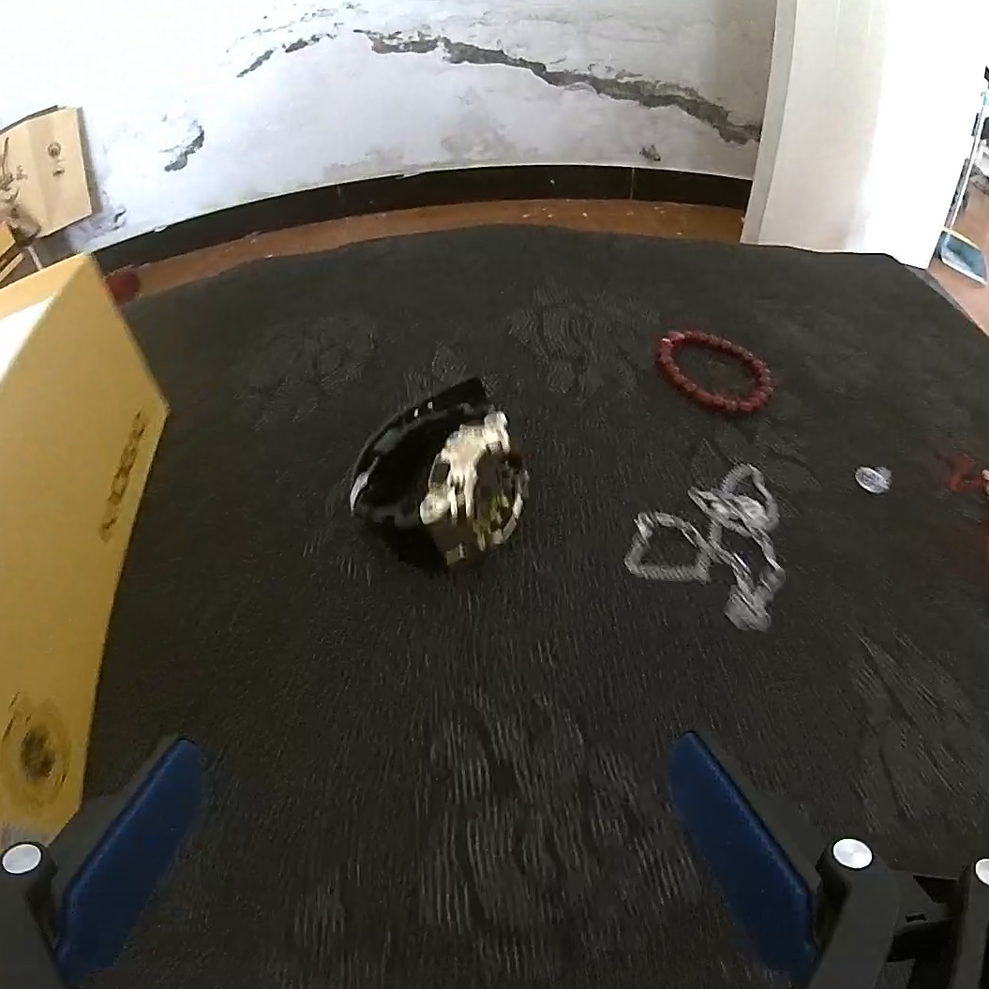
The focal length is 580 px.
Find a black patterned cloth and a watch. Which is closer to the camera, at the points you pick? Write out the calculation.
Black patterned cloth: pixel (441, 926), depth ~ 15.7 cm
Watch: pixel (441, 478), depth ~ 19.2 cm
Comparison: 15.7 < 19.2
Closer: black patterned cloth
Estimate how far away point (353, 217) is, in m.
1.330
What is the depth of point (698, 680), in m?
0.190
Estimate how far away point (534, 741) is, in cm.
18.6
